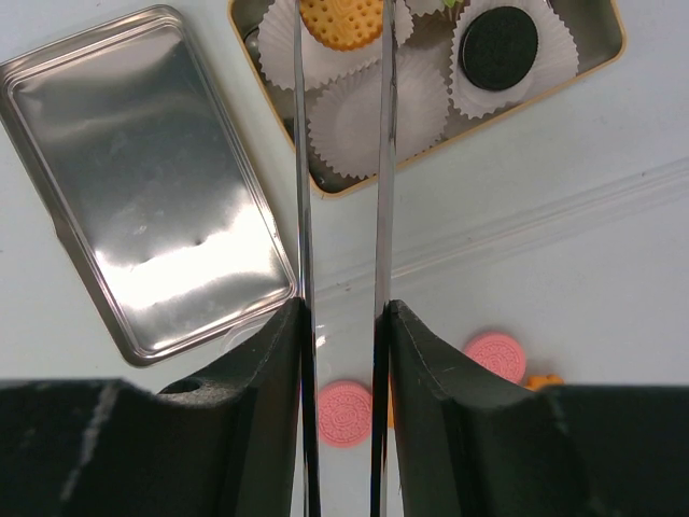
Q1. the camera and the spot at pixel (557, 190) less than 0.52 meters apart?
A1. yes

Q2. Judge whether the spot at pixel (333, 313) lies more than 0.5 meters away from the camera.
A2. no

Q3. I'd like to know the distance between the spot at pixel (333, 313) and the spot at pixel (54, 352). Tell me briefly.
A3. Around 0.179 meters.

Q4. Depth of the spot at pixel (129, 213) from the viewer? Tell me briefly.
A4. Around 0.261 meters.

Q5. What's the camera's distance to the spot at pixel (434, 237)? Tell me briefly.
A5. Depth: 0.278 meters.

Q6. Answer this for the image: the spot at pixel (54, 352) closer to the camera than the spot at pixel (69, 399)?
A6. no

